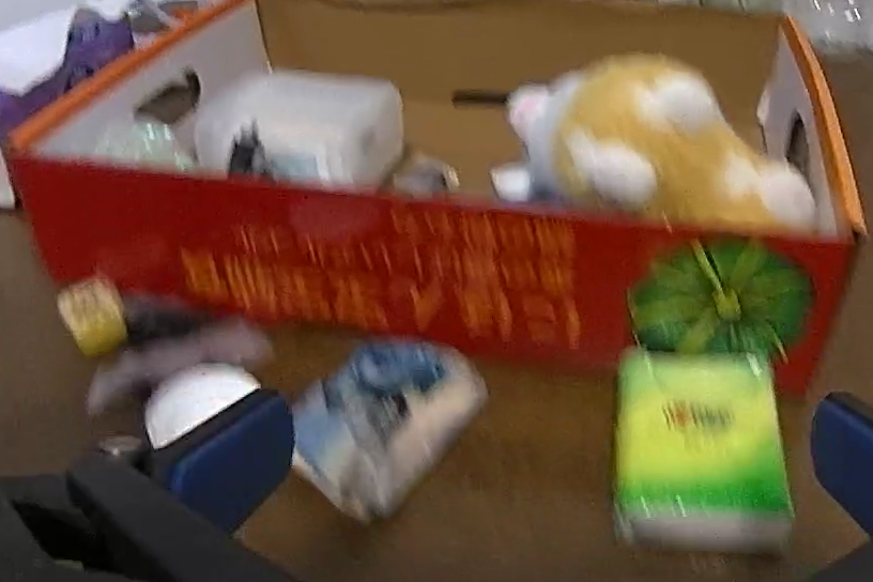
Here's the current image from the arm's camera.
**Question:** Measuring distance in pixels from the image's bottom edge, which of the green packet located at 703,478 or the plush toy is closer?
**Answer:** The green packet

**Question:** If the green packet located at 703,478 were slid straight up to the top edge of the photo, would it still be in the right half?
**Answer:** Yes

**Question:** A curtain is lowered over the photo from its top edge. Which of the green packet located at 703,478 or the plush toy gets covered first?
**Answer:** The plush toy

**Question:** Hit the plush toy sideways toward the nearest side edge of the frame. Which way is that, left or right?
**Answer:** Right

